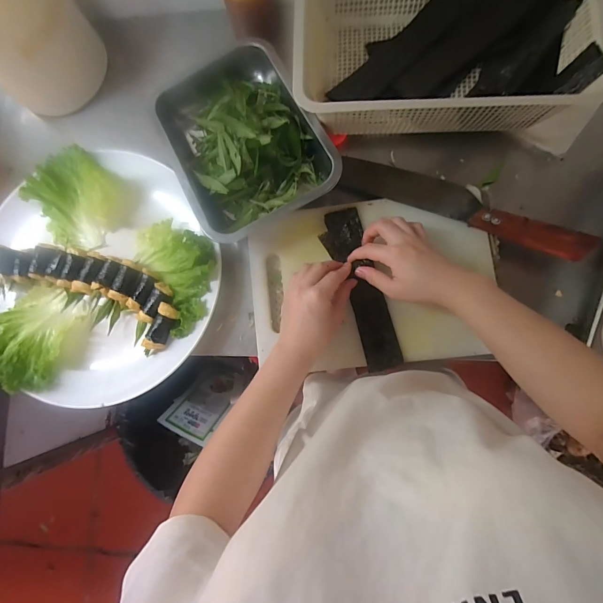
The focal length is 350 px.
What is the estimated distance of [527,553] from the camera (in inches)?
6.21

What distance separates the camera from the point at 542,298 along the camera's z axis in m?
0.456

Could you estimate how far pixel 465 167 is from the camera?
1.535 feet

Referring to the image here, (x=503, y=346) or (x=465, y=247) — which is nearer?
(x=503, y=346)

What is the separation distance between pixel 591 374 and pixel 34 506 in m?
1.670

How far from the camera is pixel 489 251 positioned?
1.426 ft

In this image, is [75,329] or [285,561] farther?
[75,329]

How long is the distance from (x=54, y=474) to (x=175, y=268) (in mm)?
1275

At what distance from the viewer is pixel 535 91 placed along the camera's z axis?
42.3 cm

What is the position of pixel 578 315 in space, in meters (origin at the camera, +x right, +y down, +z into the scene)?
(0.350, 0.018, 0.438)

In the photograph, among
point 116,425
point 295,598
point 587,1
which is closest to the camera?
point 295,598

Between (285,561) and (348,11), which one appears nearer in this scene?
(285,561)

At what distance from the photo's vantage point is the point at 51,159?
0.475m

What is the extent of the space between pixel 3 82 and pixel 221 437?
545 mm

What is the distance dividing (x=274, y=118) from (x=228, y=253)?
0.184m

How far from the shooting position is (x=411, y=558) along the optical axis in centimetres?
18.3

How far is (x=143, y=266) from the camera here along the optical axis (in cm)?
47.3

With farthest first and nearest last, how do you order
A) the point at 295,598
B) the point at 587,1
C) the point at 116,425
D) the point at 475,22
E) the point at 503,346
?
1. the point at 116,425
2. the point at 475,22
3. the point at 587,1
4. the point at 503,346
5. the point at 295,598

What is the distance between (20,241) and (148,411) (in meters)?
0.572

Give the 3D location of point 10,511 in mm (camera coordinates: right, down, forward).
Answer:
(-1003, 723, 1192)

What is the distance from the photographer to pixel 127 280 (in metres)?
0.467

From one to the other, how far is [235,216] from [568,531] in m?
0.444

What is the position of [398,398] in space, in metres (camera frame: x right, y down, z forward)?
(0.092, 0.092, 0.325)
